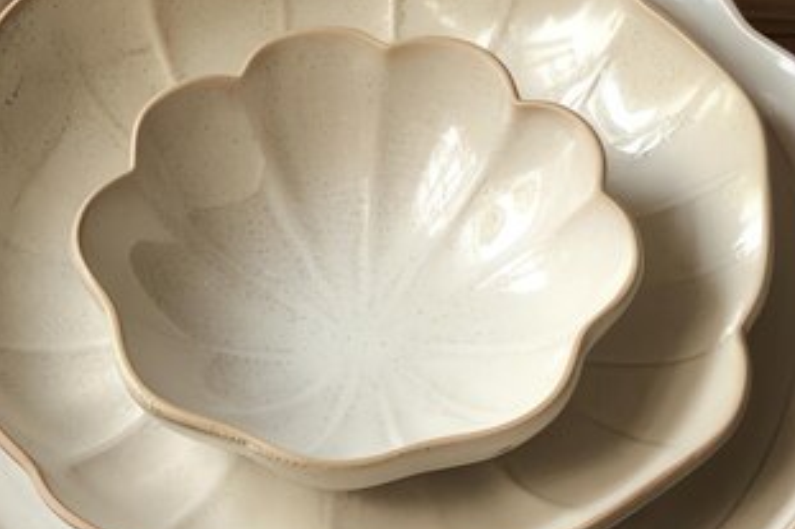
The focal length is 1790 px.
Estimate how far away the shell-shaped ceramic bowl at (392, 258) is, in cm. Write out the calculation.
Edge pixels: (76, 258), (641, 258)
Real span: about 21.5 cm
Span in pixels = 641 - 76 = 565 px
Depth = focal length * real span / span in pixels = 1790 * 21.5 / 565 = 68.1 cm
